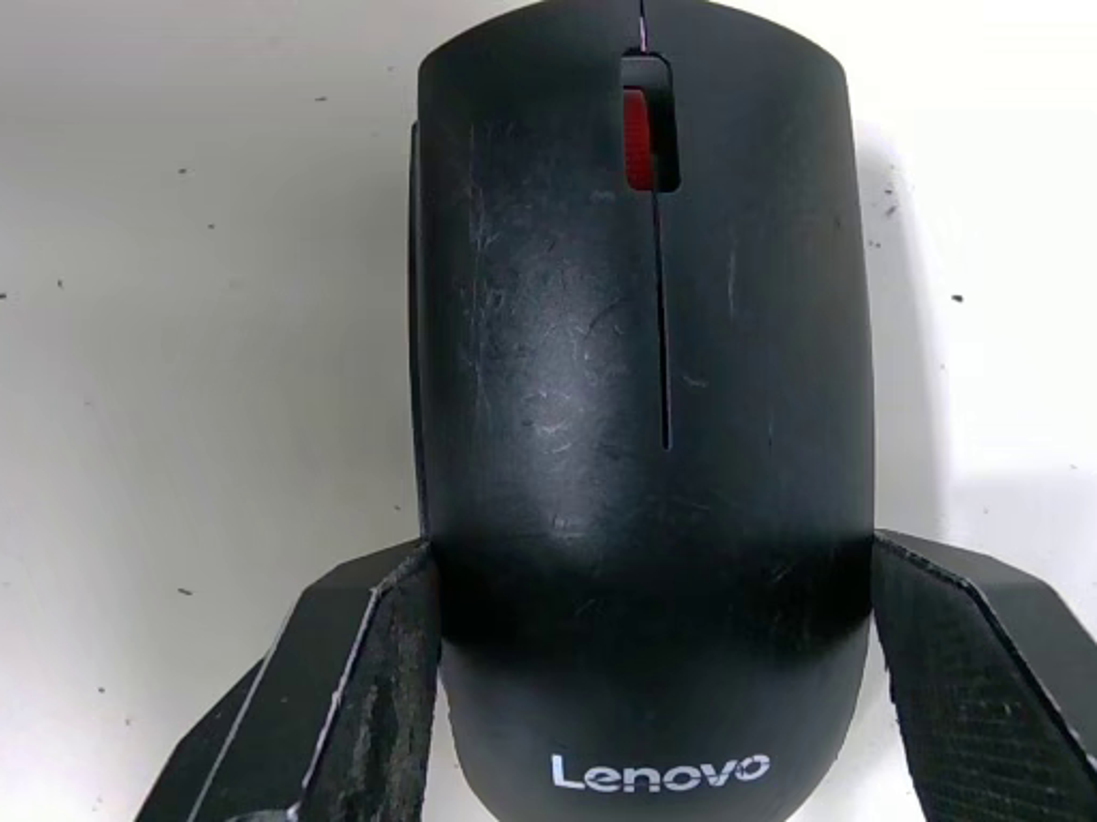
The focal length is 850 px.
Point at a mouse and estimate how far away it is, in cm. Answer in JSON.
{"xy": [641, 347], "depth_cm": 9.5}
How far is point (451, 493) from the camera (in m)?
0.103
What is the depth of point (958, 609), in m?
0.078
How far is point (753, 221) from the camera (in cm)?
9.8
